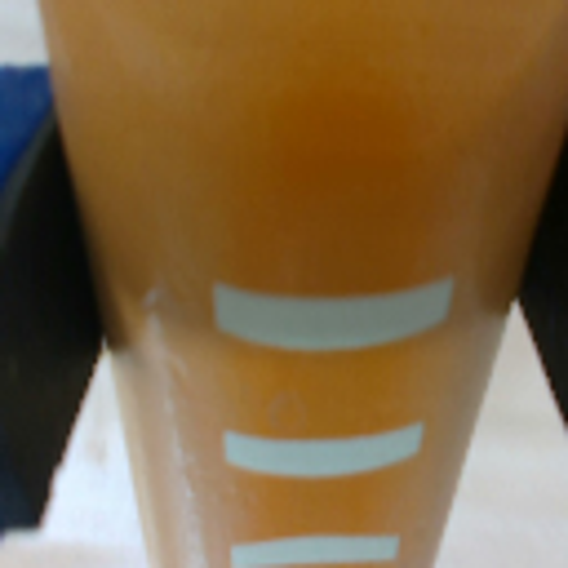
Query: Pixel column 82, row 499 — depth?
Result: 6.7 in
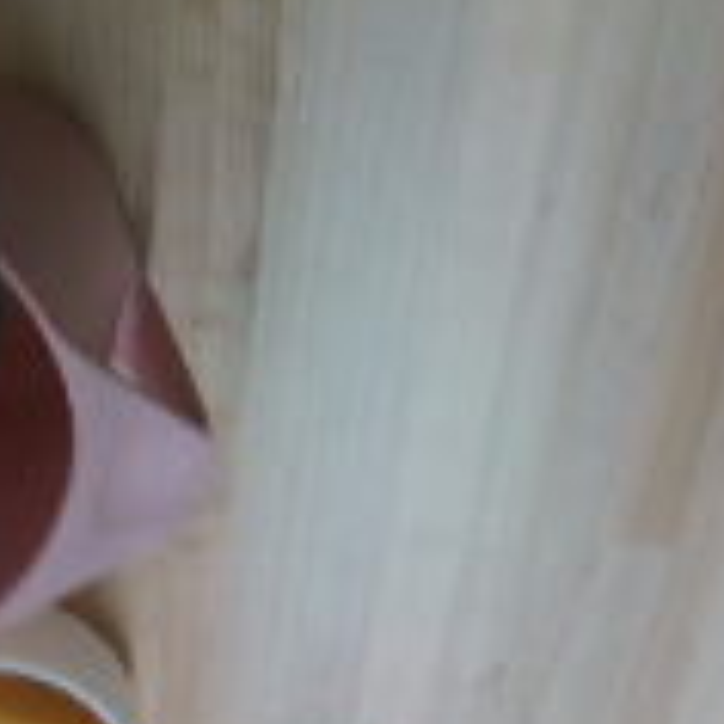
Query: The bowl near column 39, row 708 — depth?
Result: 11.3 in
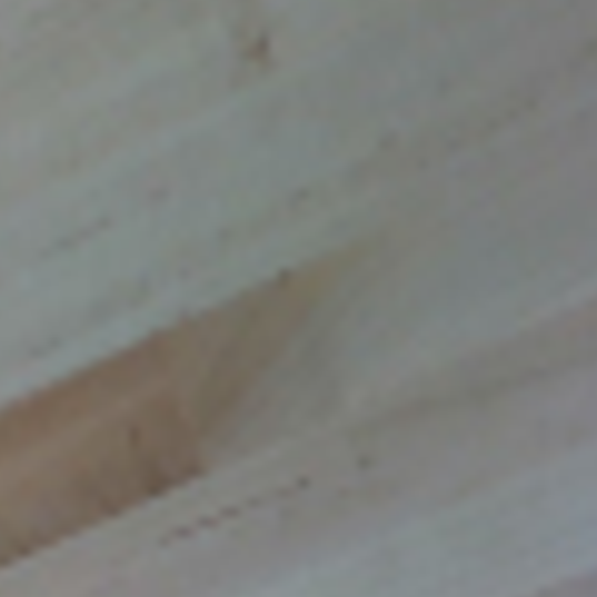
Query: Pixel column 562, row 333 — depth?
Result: 10.1 in
